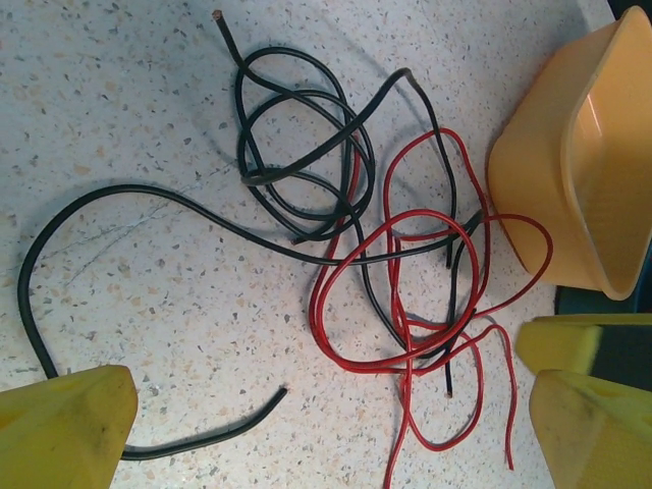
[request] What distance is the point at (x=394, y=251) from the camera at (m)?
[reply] 0.243 metres.
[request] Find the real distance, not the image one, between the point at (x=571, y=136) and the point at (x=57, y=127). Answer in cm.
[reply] 27.3 centimetres.
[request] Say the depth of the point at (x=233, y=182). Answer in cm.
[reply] 18.3 centimetres.
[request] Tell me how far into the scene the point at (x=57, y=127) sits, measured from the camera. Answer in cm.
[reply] 14.3 centimetres.
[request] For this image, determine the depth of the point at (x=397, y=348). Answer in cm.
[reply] 24.5 centimetres.
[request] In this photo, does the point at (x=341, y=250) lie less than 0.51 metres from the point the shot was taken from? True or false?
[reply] True.
